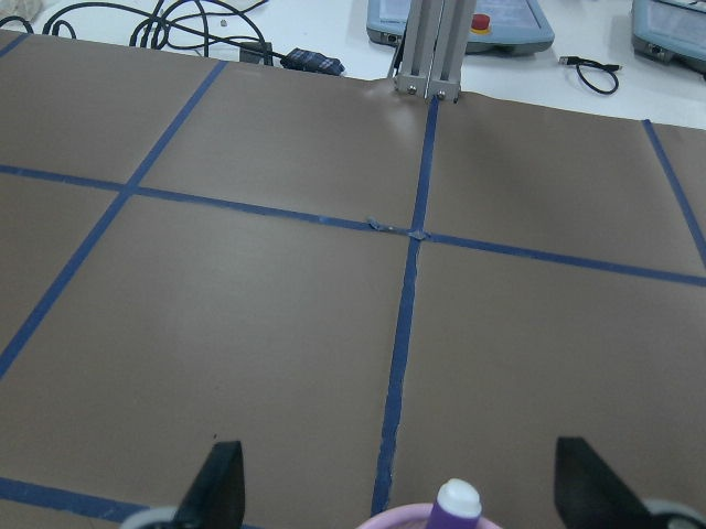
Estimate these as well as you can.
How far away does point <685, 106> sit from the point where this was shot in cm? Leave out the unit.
73.5
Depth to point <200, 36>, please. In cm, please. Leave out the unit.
73.6
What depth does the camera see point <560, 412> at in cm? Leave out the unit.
32.2
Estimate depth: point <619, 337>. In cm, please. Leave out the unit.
36.3
